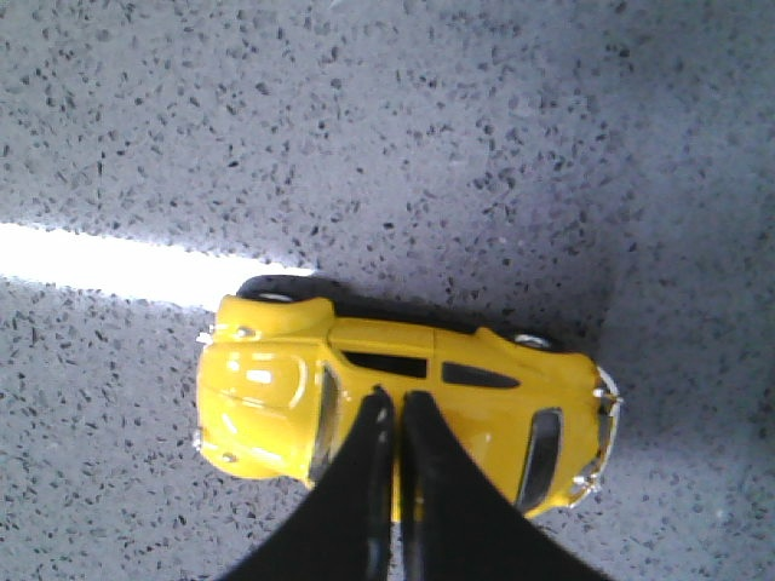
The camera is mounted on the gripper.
To point right at the yellow beetle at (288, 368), I need to shift 2.5 centimeters to the left and 0.0 centimeters up.
